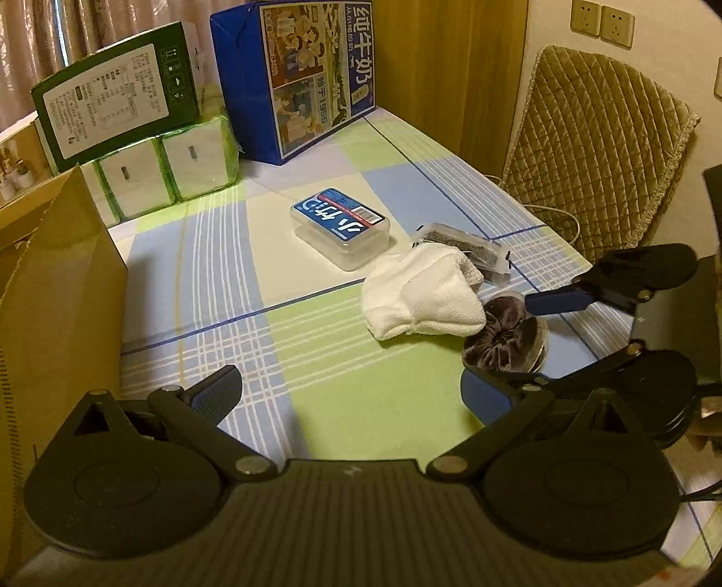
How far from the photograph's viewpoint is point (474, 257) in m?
0.266

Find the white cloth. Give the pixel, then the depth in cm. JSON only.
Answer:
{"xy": [419, 297], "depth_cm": 21.6}

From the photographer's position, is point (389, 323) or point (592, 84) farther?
point (592, 84)

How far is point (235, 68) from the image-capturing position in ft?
1.140

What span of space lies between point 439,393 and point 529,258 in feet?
0.573

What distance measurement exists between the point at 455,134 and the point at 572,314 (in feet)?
2.184

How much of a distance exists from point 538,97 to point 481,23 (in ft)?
0.736

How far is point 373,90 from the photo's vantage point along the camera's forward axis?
556 mm

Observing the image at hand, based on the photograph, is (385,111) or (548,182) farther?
(548,182)

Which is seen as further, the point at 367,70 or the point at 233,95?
the point at 367,70

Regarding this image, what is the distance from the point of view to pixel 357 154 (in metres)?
0.447

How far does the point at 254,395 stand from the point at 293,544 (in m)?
0.184

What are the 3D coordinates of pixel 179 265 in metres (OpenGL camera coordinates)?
(-0.171, 0.020, -0.303)

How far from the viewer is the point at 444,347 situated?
233 millimetres

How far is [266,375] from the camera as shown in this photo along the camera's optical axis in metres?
0.223

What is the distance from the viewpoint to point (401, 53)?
0.570 meters

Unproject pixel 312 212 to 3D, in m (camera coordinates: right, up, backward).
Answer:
(-0.035, 0.066, -0.297)

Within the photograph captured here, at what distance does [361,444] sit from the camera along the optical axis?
0.187 meters
